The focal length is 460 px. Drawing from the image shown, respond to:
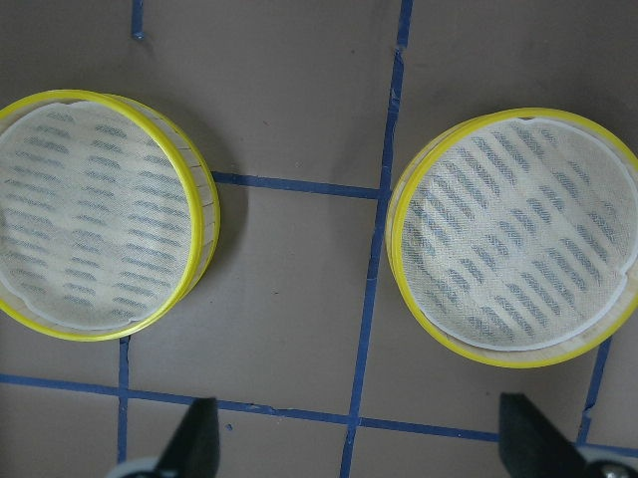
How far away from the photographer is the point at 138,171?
0.419 m

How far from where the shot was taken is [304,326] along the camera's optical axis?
0.466 metres

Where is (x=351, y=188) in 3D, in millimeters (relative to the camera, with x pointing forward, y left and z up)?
(439, -29, 48)

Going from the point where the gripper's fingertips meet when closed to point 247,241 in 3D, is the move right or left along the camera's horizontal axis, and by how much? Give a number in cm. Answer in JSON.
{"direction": "left", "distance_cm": 8.3}

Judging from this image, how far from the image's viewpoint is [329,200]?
442 mm

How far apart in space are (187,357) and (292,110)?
270 mm

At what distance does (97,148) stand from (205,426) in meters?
0.359

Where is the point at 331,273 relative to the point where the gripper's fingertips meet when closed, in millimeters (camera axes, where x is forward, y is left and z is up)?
(295, 2, 24)

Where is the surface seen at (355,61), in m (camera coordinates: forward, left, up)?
(0.418, -0.031, 0.160)

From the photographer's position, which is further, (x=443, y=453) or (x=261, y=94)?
(x=443, y=453)

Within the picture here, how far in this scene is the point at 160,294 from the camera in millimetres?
437

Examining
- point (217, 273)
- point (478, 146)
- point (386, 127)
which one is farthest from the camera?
point (217, 273)

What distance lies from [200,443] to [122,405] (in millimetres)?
427

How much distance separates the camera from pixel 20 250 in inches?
17.15

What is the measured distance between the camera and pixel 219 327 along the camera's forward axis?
470mm

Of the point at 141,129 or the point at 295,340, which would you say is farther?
the point at 295,340

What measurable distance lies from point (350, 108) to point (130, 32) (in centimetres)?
21.3

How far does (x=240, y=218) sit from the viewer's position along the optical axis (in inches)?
17.65

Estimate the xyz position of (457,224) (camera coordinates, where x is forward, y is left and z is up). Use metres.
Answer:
(0.417, -0.122, 0.013)

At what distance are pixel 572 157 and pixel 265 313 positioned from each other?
31.5 cm

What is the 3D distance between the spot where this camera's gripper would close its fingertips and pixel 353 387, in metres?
0.330

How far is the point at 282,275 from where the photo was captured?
45.7 centimetres

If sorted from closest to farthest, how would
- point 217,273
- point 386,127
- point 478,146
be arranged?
point 478,146, point 386,127, point 217,273

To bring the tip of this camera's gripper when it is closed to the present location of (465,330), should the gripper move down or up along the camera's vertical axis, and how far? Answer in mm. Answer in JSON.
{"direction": "down", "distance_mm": 27}

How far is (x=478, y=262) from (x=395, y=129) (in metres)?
0.143

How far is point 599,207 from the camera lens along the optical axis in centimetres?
40.9

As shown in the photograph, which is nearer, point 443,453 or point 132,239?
point 132,239
